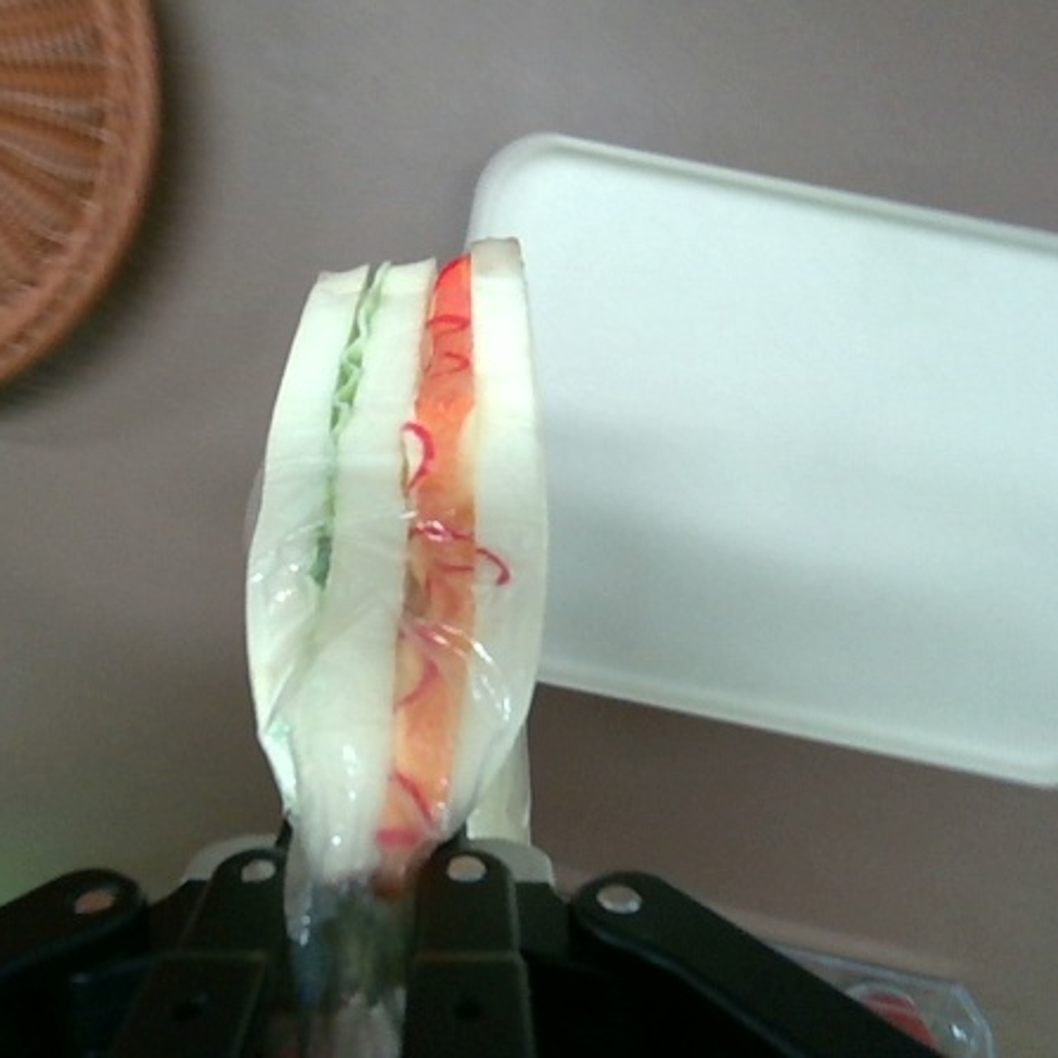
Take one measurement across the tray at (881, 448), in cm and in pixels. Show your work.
Physical size ≈ 27.1 cm
Edge pixels: (769, 727), (874, 200)
Size in pixels = √((874 − 769)² + (727 − 200)²) = 537 px
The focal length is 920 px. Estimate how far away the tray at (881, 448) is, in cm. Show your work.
Depth = focal length × physical size / size in pixels = 920 × 27.1 / 537 = 46.4 cm
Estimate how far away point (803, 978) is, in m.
0.10
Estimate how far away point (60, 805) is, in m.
0.54
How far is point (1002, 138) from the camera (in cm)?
41.6
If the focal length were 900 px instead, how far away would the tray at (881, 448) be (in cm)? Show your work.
Depth = focal length × physical size / size in pixels = 900 × 27.1 / 537 = 45.4 cm
